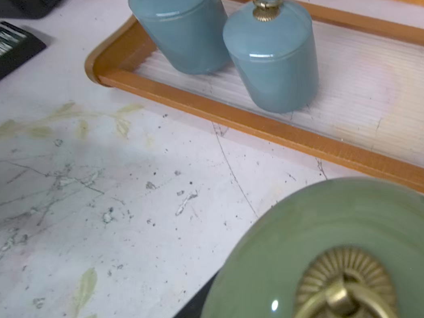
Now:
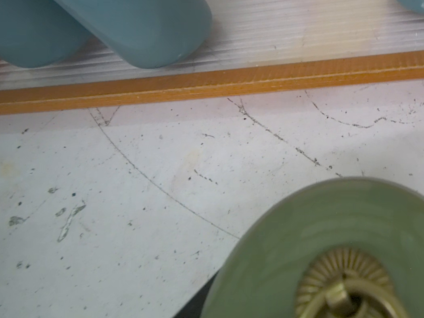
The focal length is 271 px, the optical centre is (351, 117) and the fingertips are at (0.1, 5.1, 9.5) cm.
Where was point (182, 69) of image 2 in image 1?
[284, 115]
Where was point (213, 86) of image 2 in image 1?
[309, 148]
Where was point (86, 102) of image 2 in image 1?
[217, 119]
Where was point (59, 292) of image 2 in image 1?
[171, 254]
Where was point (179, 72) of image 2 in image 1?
[283, 119]
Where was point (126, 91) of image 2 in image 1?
[247, 124]
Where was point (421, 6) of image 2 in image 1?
out of view
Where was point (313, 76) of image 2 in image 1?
[383, 172]
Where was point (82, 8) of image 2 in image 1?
[245, 72]
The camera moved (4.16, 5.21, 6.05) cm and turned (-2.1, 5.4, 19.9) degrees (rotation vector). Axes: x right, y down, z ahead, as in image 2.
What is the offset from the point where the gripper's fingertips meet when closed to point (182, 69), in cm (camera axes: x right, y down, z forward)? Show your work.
Match in image 1: (284, 115)
Lens distortion: small
With the camera's turn undone = (284, 115) rotated by (2.1, -5.4, -19.9) degrees = (258, 133)
Disparity in x = 258 - 182 = 76 px
Pixels from centre = 258 - 351 = -93 px
Depth = (focal length × move right - pixels from centre × move ahead) / disparity = (271 × 4.16 - (-93) × 6.05) / 76 = (1127.36 - (-562.65)) / 76 = 1690.01 / 76 = 22.2 cm
Right of the camera ≈ -13.9 cm
Down from the camera ≈ -3.6 cm
From the fingertips = (right, down, depth) - fingertips = (-13.9, -3.6, 22.2) - (0.1, 5.1, 9.5) = (-14.0, -8.7, 12.7) cm
Between the fingers? no
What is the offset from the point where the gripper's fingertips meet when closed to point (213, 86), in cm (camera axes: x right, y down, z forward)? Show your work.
Match in image 1: (309, 148)
Lens distortion: small
With the camera's turn undone = (309, 148) rotated by (2.1, -5.4, -19.9) degrees = (295, 156)
Disparity in x = 295 - 213 = 82 px
Pixels from centre = 295 - 351 = -56 px
Depth = (focal length × move right - pixels from centre × move ahead) / disparity = (271 × 4.16 - (-56) × 6.05) / 82 = (1127.36 - (-338.8)) / 82 = 1466.16 / 82 = 17.9 cm
Right of the camera ≈ -9.1 cm
Down from the camera ≈ -1.8 cm
From the fingertips = (right, down, depth) - fingertips = (-9.1, -1.8, 17.9) - (0.1, 5.1, 9.5) = (-9.2, -6.9, 8.4) cm
Between the fingers? no
